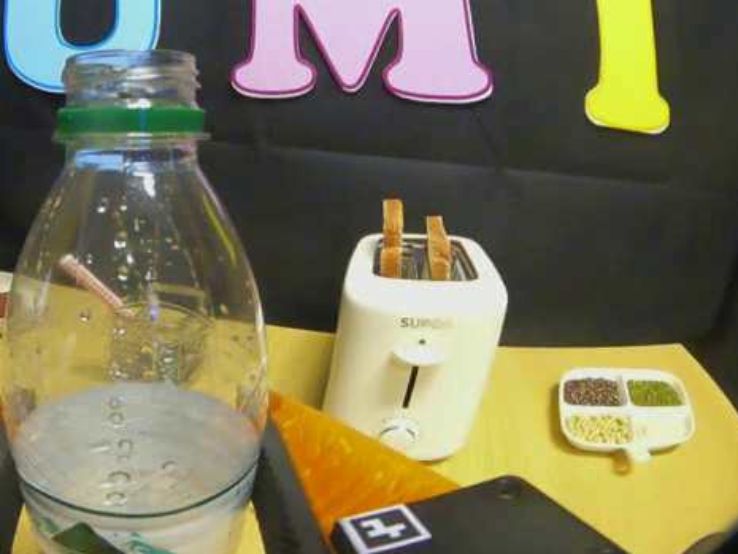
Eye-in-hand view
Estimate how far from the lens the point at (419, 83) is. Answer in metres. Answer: about 0.610 metres
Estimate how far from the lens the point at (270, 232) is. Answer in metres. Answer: about 0.667 metres
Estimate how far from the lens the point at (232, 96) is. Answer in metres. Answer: about 0.611 metres
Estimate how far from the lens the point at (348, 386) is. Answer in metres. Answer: about 0.355 metres
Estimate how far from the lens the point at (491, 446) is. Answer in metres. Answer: about 0.424 metres
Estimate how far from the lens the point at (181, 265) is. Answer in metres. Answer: about 0.094 metres
